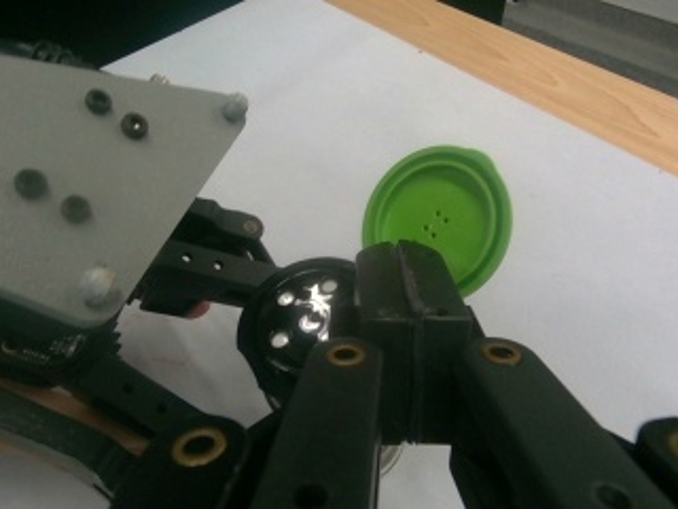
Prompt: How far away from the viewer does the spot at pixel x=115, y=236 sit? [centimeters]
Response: About 6.4 centimeters from the camera.

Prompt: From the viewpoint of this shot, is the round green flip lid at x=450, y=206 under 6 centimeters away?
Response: no

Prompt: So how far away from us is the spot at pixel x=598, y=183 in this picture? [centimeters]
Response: Depth: 26.1 centimeters.

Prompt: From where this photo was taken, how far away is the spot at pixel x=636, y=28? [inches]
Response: I'd estimate 51.7 inches.

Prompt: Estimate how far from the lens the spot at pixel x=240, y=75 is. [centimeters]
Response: About 37.2 centimeters from the camera.

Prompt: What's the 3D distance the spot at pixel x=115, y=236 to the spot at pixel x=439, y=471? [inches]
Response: About 6.6 inches, straight-line.

